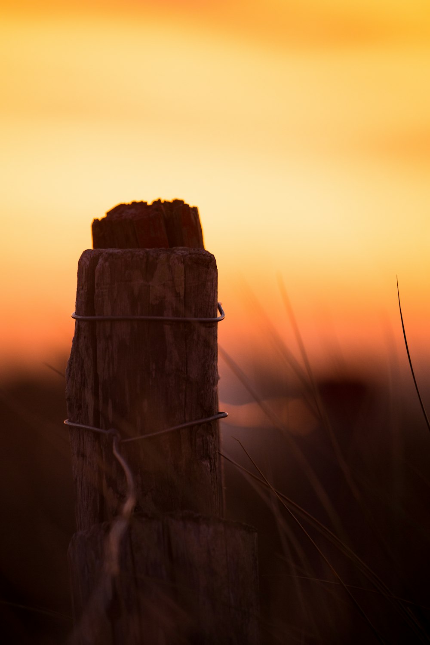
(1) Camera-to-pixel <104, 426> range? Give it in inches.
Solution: 17.3
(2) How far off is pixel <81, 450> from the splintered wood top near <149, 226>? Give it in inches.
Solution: 6.6
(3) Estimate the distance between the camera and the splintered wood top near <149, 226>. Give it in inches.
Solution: 18.9
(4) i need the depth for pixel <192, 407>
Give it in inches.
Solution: 17.4
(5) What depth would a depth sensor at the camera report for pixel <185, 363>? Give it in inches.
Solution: 17.4
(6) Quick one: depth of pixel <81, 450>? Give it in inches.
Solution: 17.9
